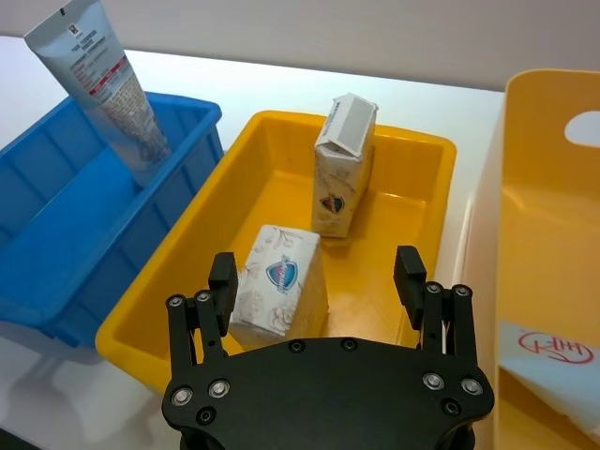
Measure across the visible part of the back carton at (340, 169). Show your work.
Actual size ≈ 11.7 cm
Endpoints: (333, 238), (349, 94)
Size in pixels = sqrt((349 - 333)^2 + (238 - 94)^2) = 145 px
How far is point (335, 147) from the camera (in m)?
0.24
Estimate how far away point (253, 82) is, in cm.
49.5
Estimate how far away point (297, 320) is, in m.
0.18
